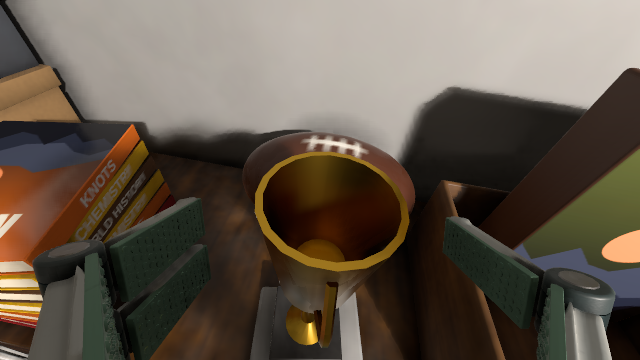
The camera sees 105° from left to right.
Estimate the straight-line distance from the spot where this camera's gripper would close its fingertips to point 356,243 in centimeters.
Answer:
2.4

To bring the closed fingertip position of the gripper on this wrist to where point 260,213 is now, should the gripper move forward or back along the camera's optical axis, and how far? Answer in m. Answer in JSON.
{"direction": "back", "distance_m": 0.048}

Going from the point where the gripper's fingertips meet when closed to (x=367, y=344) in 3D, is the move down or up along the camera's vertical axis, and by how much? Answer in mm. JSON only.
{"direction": "down", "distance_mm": 165}

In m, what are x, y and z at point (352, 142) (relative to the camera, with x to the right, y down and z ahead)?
(0.044, -0.051, 0.337)

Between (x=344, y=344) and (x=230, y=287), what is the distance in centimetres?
16.6

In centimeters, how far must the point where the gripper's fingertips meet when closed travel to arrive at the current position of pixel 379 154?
19.8

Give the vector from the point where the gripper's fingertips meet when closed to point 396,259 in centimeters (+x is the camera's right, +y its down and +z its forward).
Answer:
(12.0, 8.8, 22.5)

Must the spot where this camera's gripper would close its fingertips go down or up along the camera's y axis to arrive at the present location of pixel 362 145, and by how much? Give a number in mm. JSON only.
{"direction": "up", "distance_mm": 87}

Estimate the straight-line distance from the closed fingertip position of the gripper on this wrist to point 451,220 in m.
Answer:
0.09

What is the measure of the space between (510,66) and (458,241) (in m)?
0.31

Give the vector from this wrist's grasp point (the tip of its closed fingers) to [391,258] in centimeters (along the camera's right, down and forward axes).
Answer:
(11.2, 8.7, 22.5)

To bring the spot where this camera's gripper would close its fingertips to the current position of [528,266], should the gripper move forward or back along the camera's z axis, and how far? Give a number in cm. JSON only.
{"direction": "back", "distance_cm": 5.9}

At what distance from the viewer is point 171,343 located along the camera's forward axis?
0.29 m

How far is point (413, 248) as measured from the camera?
0.39m

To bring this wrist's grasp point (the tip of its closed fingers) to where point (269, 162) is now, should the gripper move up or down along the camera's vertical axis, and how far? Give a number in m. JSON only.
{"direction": "up", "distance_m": 0.063}

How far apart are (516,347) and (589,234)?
0.18 meters

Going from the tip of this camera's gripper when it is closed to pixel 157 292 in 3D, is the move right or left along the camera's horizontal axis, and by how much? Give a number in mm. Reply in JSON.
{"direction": "left", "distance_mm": 85}

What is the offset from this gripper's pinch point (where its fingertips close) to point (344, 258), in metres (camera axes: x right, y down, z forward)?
(0.015, 0.021, 0.018)

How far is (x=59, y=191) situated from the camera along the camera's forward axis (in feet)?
0.82

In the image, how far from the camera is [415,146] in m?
0.43
